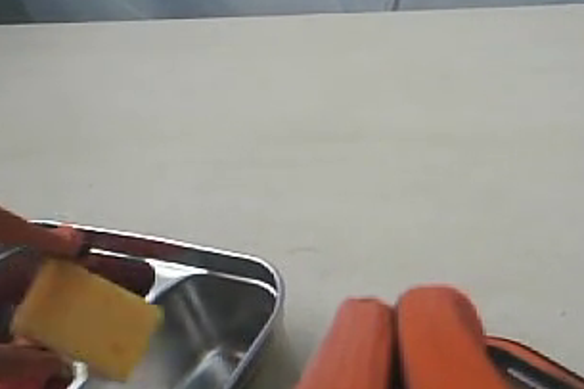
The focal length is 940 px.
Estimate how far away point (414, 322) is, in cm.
10.6
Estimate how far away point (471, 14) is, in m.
0.766
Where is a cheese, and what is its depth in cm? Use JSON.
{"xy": [85, 319], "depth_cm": 42.0}
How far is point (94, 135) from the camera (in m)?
0.749
